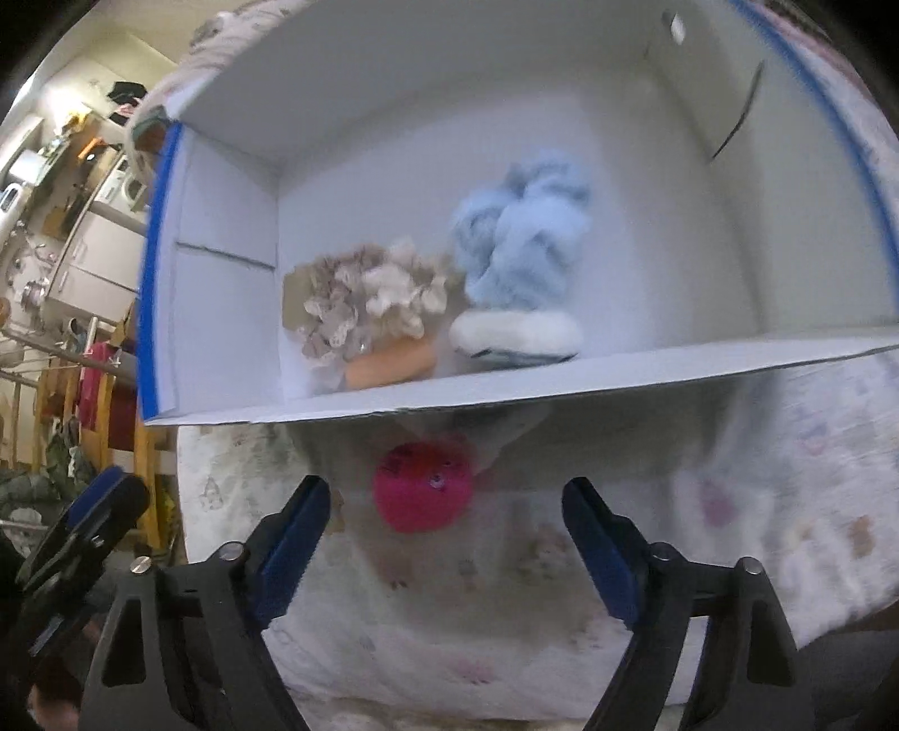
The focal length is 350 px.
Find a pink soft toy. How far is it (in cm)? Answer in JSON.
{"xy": [421, 487], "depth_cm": 14.2}
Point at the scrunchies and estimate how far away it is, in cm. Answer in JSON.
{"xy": [370, 297], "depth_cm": 17.0}
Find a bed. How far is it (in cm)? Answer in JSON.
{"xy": [505, 617], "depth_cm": 14.8}
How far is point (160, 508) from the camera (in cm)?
101.0
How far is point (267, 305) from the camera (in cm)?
23.7
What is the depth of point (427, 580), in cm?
16.8
